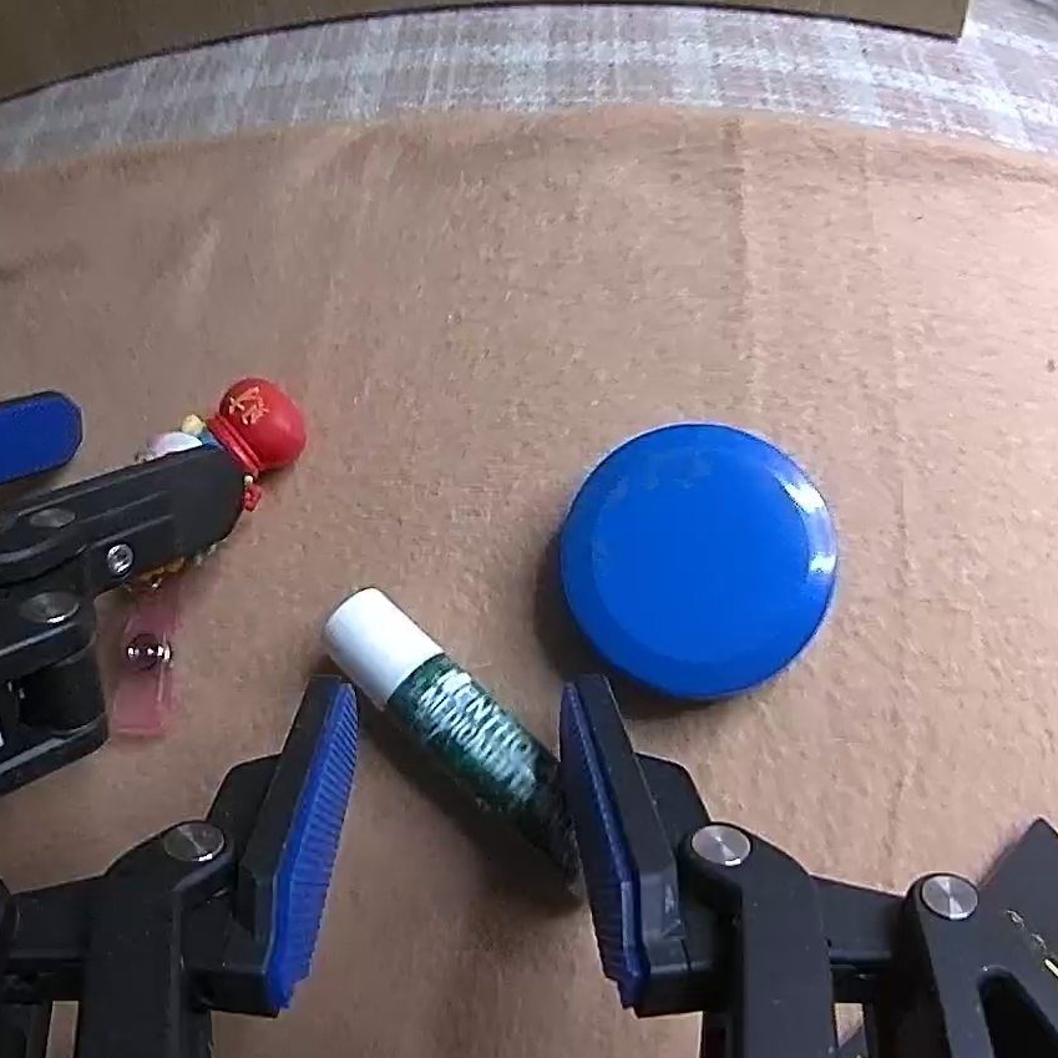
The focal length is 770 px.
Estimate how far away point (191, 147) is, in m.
0.206
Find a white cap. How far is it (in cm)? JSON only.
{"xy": [378, 644], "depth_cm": 13.0}
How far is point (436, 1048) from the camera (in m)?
0.116
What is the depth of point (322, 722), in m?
0.104
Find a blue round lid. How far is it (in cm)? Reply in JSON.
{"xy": [697, 537], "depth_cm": 12.8}
